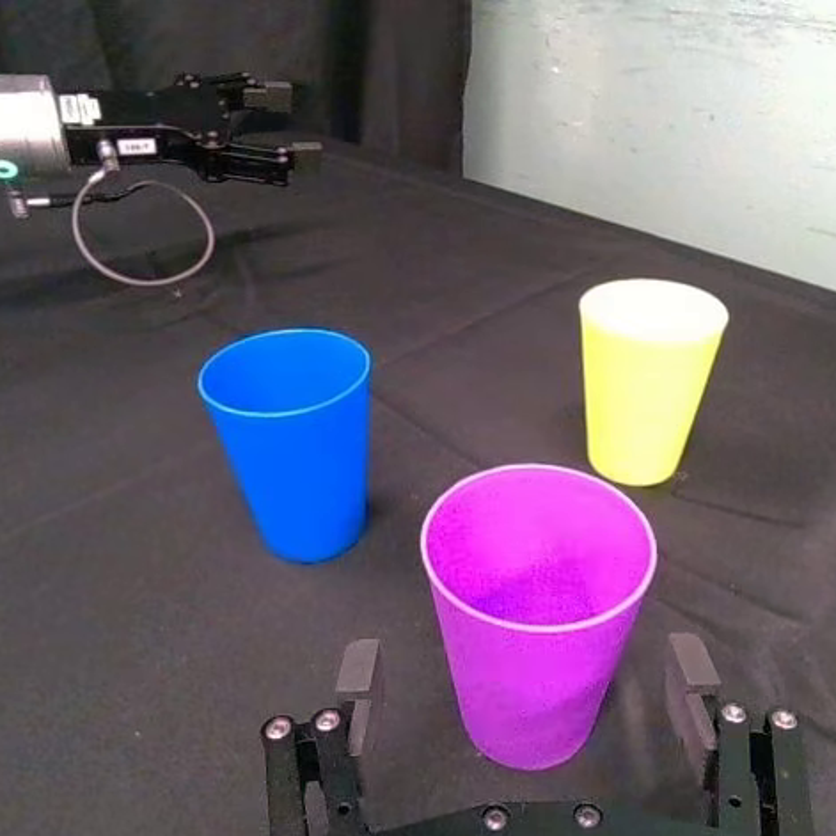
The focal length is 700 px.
**Question:** I need the width of the blue cup at pixel (284, 394). Give it in inches. Just the number.
**Answer:** 2.1

**Question:** What's the span of the blue cup at pixel (284, 394) along its longest direction in inches? Just the number.
**Answer:** 3.7

**Question:** Judging by the image, how wide do you think the yellow-green cup at pixel (632, 435) is in inches? Just the number.
**Answer:** 2.1

**Question:** Where along the depth axis is the yellow-green cup at pixel (632, 435), counting from the camera in inches? Just the number.
**Answer:** 12.4

**Question:** Which is closer to the camera if you compare the blue cup at pixel (284, 394) and the purple cup at pixel (536, 551)?
**Answer:** purple cup

**Question:** what is distance between the yellow-green cup at pixel (632, 435) and the blue cup at pixel (284, 394)
Give it in inches. Just the number.
**Answer:** 6.1

